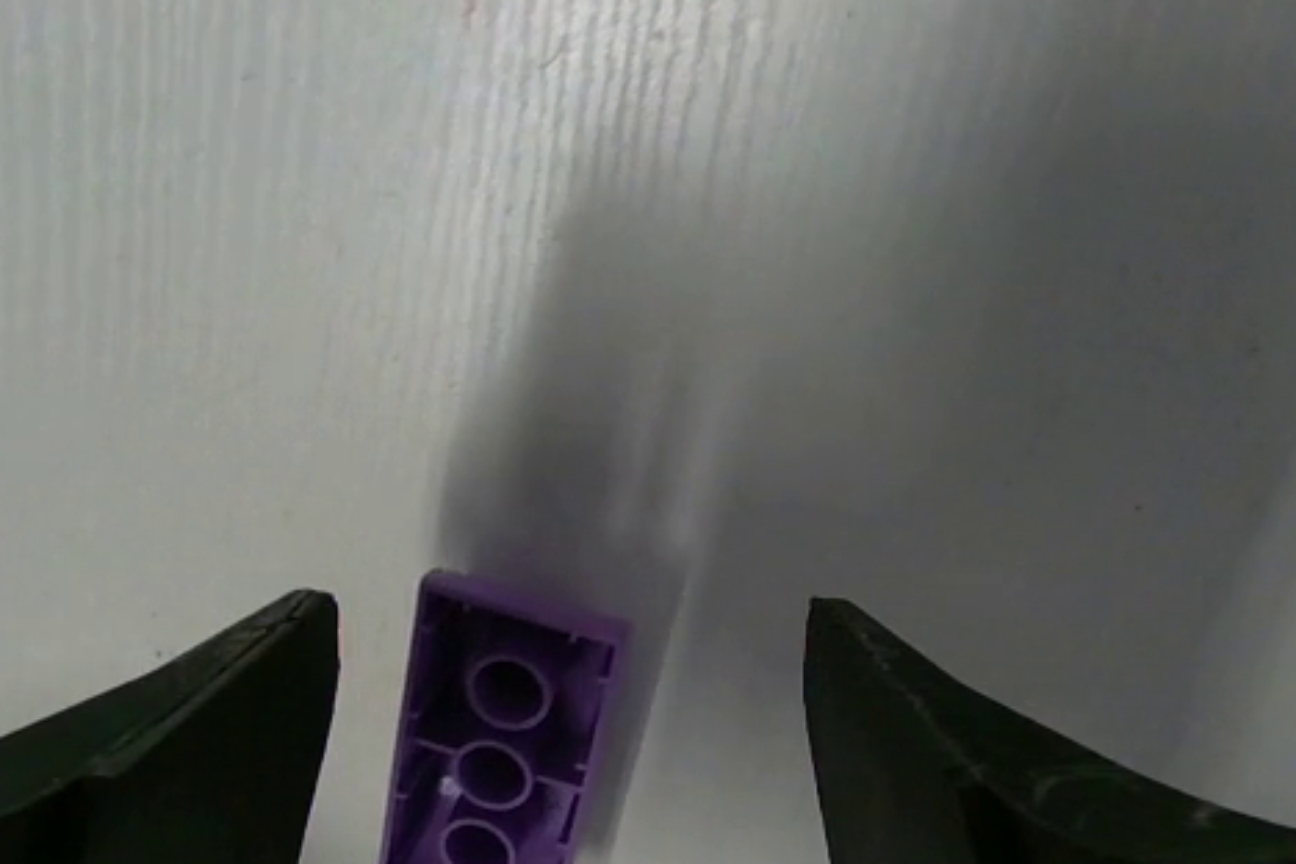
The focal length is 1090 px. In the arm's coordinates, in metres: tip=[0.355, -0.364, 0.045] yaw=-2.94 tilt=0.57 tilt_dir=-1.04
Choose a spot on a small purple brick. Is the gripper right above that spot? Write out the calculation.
Small purple brick: pixel (510, 671)
Where the gripper would land: (609, 538)
Gap right in the picture ≈ -0.013 m
Gap up in the picture ≈ -0.017 m
Picture right, in the arm's axes = (cos(yaw), sin(yaw)) = (cos(-2.94), sin(-2.94)) = (-0.980, -0.200)
Picture up, in the arm's axes = (-sin(yaw), cos(yaw)) = (0.200, -0.980)
Move = gap right × picture right + gap up × picture up = -0.013 × (-0.980, -0.200) + (-0.017) × (0.200, -0.980) = (0.009, 0.019) m
Target = tip + move = (0.355, -0.364) + (0.009, 0.019) = (0.364, -0.345) m
Distance to move = √(0.009² + 0.019²) = 0.021 m
Lined up (within 0.02 m)? 0.021 ≥ 0.02, so no
